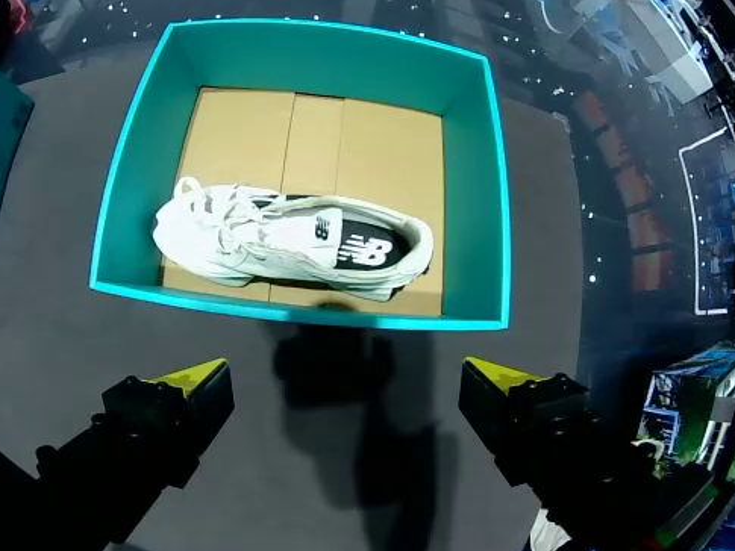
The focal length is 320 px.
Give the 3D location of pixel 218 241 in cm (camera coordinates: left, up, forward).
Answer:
(13.7, 3.0, 27.4)

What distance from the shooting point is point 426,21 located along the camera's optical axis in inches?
17.40

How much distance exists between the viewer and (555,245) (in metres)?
0.450

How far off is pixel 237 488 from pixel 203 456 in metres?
0.063

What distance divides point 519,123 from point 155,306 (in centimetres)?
61.1

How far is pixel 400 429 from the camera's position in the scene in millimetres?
383

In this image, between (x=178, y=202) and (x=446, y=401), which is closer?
(x=178, y=202)

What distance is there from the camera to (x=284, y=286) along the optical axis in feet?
1.200

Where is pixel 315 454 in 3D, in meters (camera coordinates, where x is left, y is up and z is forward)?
(0.061, -0.230, 0.360)

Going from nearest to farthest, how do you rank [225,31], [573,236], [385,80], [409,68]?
1. [225,31]
2. [409,68]
3. [385,80]
4. [573,236]

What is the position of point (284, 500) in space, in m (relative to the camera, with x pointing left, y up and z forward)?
(0.105, -0.308, 0.346)

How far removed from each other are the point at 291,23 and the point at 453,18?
1.297ft

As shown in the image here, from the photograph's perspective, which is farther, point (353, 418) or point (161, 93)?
point (353, 418)

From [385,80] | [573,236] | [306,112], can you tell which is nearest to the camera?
[385,80]

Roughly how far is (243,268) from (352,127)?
9.37 inches

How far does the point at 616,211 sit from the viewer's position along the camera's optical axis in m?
0.494

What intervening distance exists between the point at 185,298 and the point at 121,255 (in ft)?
0.340

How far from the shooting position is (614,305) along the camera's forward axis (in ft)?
1.560

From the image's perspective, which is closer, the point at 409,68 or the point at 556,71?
the point at 409,68

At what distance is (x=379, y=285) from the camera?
0.306 metres

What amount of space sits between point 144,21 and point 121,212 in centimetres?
45.7

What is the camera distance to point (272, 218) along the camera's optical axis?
10.94 inches

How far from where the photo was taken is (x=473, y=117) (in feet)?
1.066
